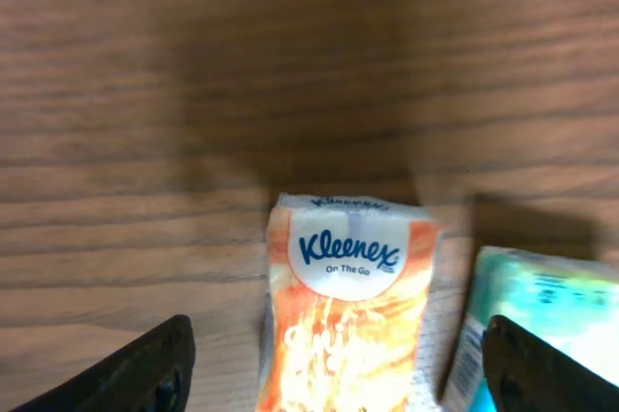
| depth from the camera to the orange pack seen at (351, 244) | 107 mm. |
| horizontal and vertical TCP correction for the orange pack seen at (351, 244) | Right by 6 mm, then up by 15 mm. |
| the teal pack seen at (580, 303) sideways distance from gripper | Right by 76 mm. |
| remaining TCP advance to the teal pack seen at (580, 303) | 18 mm. |
